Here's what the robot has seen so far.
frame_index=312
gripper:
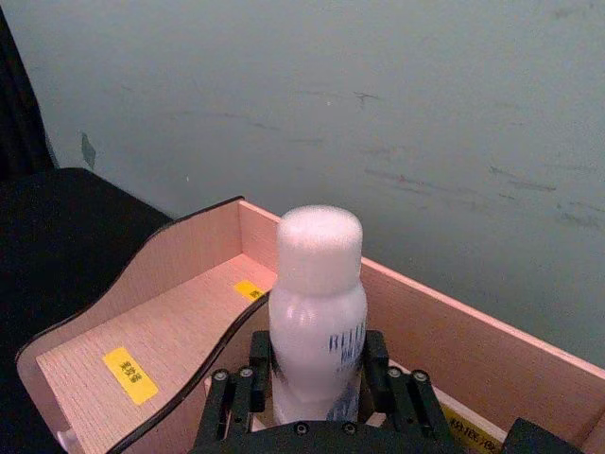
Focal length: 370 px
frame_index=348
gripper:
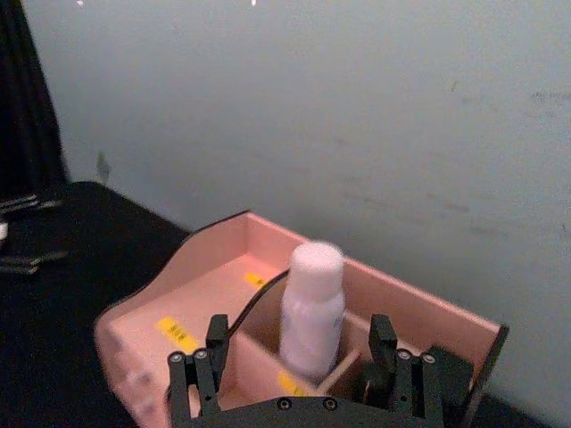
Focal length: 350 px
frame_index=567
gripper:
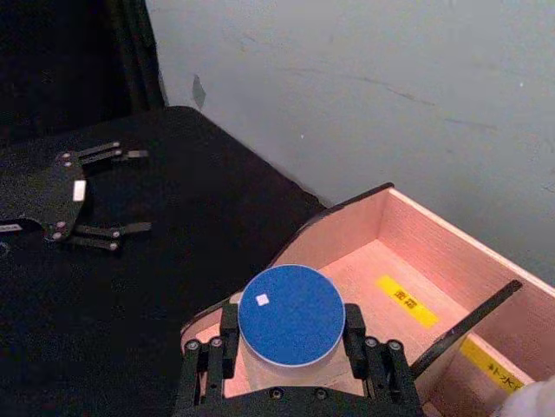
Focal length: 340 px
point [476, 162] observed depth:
11.2 inches.
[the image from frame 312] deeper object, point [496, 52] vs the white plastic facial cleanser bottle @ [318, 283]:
Point [496, 52].
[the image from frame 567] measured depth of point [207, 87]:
26.3 inches.
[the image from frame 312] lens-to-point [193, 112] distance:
17.7 inches.
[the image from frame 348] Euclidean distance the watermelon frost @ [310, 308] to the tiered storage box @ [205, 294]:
6.3 inches.
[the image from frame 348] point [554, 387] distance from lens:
13.1 inches.
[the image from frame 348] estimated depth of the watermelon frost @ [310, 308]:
9.1 inches.
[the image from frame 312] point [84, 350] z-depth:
9.6 inches.
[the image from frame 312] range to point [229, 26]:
14.1 inches.
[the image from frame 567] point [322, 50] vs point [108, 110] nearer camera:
Point [322, 50].
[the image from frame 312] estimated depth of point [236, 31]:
13.9 inches.
